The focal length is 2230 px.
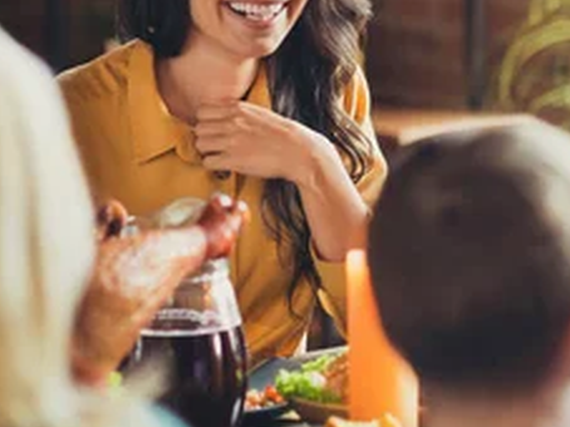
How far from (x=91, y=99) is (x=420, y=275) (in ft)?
5.03

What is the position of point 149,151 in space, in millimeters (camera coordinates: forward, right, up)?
(2899, -175, 80)

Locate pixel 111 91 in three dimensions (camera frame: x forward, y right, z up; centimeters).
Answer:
(295, -23, 16)

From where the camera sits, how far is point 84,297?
181 centimetres

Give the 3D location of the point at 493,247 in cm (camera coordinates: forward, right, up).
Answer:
(143, 13, -2)

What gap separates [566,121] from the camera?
4.79 metres

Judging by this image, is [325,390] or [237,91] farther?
[237,91]

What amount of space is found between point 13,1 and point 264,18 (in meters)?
2.78

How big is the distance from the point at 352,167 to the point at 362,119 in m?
0.13

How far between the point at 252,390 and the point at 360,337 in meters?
0.22

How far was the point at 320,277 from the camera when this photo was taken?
286 cm

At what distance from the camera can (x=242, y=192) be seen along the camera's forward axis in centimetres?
289

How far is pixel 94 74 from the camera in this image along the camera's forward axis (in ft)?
9.70

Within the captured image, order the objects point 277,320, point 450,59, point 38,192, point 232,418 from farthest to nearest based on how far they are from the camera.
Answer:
point 450,59 > point 277,320 > point 232,418 > point 38,192

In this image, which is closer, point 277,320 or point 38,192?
point 38,192

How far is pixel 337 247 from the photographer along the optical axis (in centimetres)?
279

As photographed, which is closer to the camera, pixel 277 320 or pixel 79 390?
pixel 79 390

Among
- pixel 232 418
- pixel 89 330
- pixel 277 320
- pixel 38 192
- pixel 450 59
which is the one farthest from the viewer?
pixel 450 59

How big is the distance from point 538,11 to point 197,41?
194 cm

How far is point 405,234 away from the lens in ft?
4.81

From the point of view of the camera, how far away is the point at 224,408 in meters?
2.12

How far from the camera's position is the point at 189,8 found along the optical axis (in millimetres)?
2976

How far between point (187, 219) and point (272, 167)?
0.73 meters
